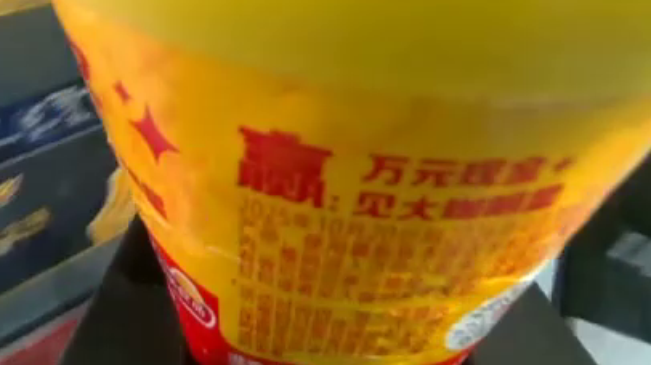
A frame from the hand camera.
From the camera, how far is the surface at (x=76, y=154)?
(A) 0.078 m
(B) 0.139 m
(C) 0.249 m
(D) 0.445 m
(C)
From the camera, how far is the surface at (x=13, y=90)?
(A) 0.182 m
(B) 0.369 m
(B)
From the camera, how far is the surface at (x=53, y=325)?
(A) 0.292 m
(B) 1.144 m
(C) 2.265 m
(D) 0.578 m
(A)
From the camera, how far is the surface at (x=97, y=210)?
(A) 0.554 m
(B) 0.295 m
(C) 1.038 m
(B)
